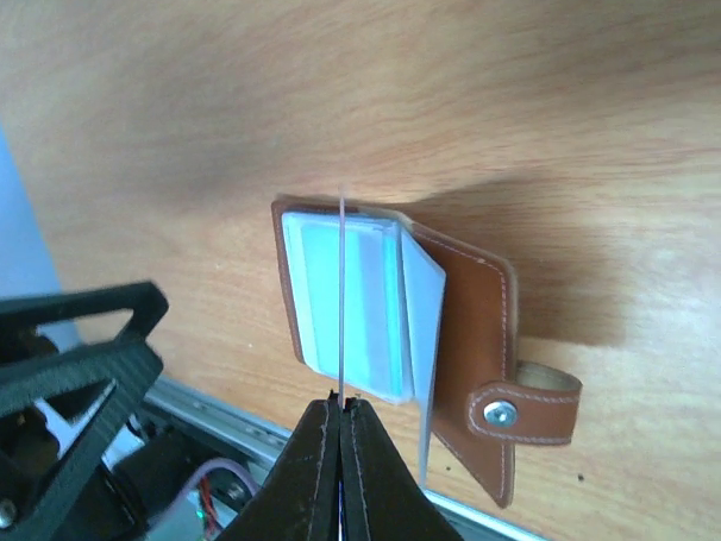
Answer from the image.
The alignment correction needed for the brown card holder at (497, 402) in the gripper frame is 1.8 inches right and 1.0 inches down.
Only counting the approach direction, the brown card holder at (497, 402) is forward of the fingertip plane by 1.3 inches.
